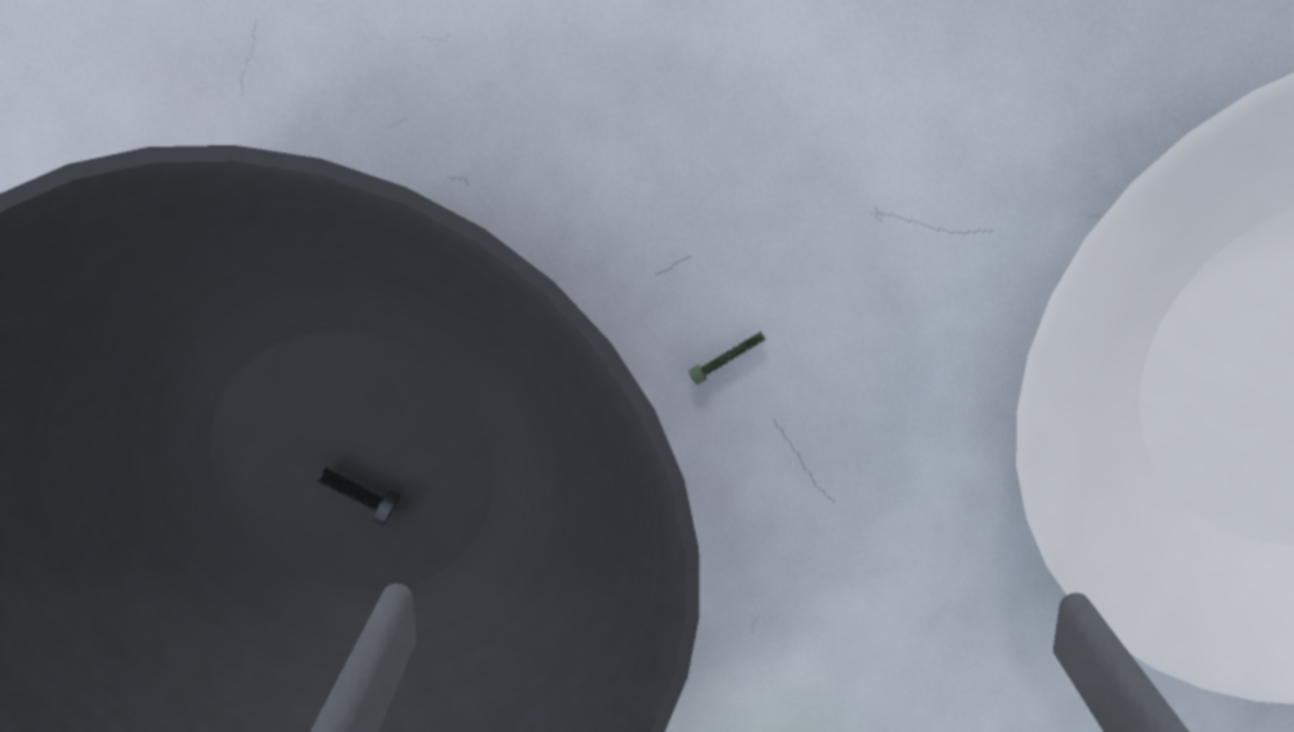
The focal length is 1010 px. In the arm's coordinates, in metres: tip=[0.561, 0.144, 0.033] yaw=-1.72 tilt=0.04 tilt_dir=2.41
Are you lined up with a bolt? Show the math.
Bolt: pixel (724, 359)
Going straight down, the gripper lands at: (715, 345)
Error right in the image ≈ 0.002 m
Error up in the image ≈ -0.002 m
Image right, in the arm's axes = (cos(yaw), sin(yaw)) = (cos(-1.72), sin(-1.72)) = (-0.149, -0.989)
Image up, in the arm's axes = (-sin(yaw), cos(yaw)) = (0.989, -0.149)
Move = error right × image right + error up × image up = 0.002 × (-0.149, -0.989) + (-0.002) × (0.989, -0.149) = (-0.002, -0.002) m
Target = tip + move = (0.561, 0.144) + (-0.002, -0.002) = (0.559, 0.142) m
Distance to move = √((-0.002)² + (-0.002)²) = 0.003 m
Lined up (within 0.02 m)? 0.003 < 0.02, so yes
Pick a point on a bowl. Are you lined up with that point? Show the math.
Bowl: pixel (280, 372)
Going straight down, the gripper lands at: (715, 345)
Error right in the image ≈ -0.113 m
Error up in the image ≈ -0.008 m
Image right, in the arm's axes = (cos(yaw), sin(yaw)) = (cos(-1.72), sin(-1.72)) = (-0.149, -0.989)
Image up, in the arm's axes = (-sin(yaw), cos(yaw)) = (0.989, -0.149)
Move = error right × image right + error up × image up = -0.113 × (-0.149, -0.989) + (-0.008) × (0.989, -0.149) = (0.009, 0.113) m
Target = tip + move = (0.561, 0.144) + (0.009, 0.113) = (0.570, 0.257) m
Distance to move = √(0.009² + 0.113²) = 0.113 m
Lined up (within 0.02 m)? 0.113 ≥ 0.02, so no
